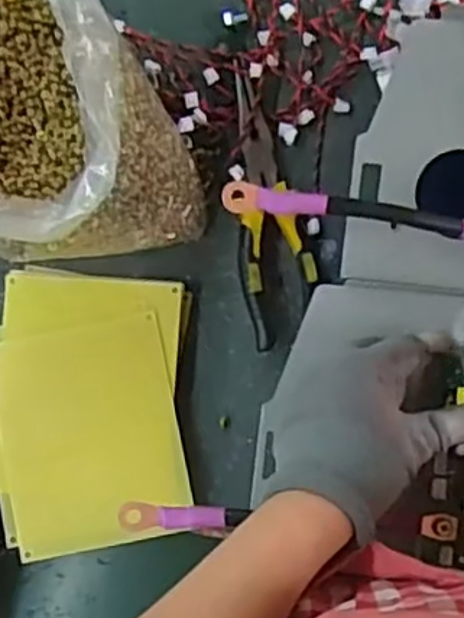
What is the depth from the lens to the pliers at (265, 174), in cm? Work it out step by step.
Edge pixels: (236, 69), (264, 351)
Actual size parallel to the image plane ≈ 19.7 cm
Size in pixels = √((264 − 236)² + (351 − 69)²) = 283 px
Focal length ≈ 860 px
Distance from the camera = focal length × actual size ÷ size in pixels = 860 × 19.7 ÷ 283 = 59.9 cm
